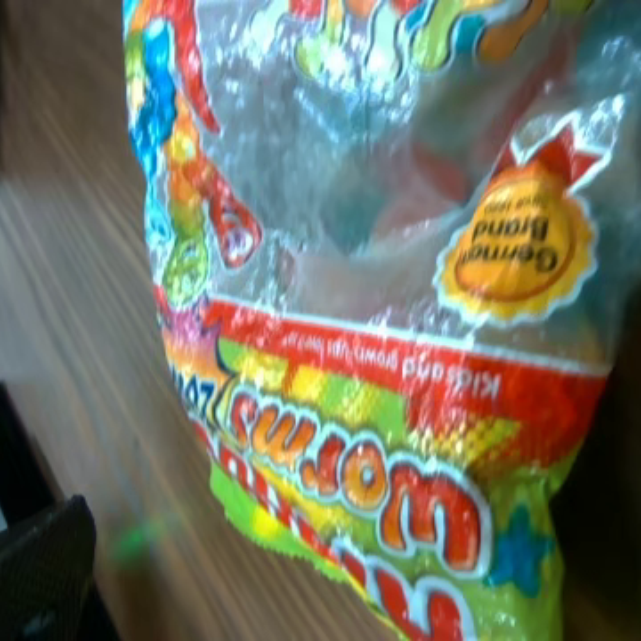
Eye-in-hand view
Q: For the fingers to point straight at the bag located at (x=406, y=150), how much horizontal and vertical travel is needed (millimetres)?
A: 6 mm to the right, 57 mm up
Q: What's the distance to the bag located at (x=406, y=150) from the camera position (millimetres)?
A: 93 mm
